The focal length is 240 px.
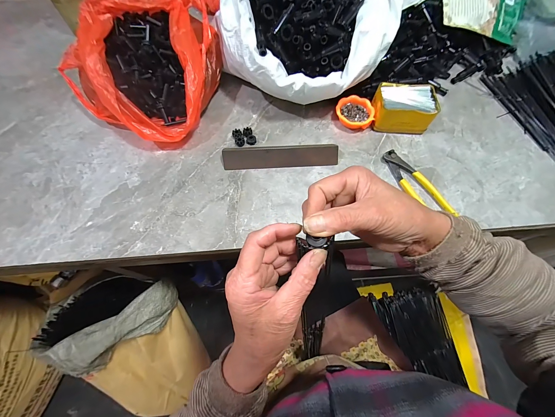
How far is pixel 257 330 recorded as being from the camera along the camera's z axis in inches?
8.10

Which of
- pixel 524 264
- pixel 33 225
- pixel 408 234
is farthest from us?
pixel 33 225

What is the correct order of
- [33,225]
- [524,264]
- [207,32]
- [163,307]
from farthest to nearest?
[163,307]
[207,32]
[33,225]
[524,264]

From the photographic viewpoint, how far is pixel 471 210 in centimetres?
44.4

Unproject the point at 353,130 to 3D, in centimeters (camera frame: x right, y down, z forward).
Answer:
(16.2, -16.6, 51.8)

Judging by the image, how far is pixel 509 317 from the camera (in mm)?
259

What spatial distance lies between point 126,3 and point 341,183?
0.60 m

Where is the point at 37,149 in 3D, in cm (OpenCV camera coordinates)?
(-47.0, -11.5, 47.9)

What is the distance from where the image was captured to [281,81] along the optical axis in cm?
43.7

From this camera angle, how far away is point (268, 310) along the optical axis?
0.685 ft

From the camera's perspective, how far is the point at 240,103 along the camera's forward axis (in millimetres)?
541

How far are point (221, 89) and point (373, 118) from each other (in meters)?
0.34

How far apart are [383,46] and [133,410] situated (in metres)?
1.20

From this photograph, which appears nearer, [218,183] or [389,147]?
[218,183]

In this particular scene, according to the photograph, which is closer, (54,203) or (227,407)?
(227,407)

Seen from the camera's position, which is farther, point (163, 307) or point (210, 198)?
point (163, 307)

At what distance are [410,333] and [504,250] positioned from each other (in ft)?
3.07

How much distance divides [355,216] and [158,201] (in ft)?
1.18

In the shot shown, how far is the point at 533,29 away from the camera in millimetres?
613

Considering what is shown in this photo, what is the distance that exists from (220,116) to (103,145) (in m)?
0.24

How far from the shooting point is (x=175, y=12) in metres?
0.48

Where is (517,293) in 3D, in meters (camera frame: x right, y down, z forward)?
(0.244, 0.087, 0.248)

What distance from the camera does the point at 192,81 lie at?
447mm
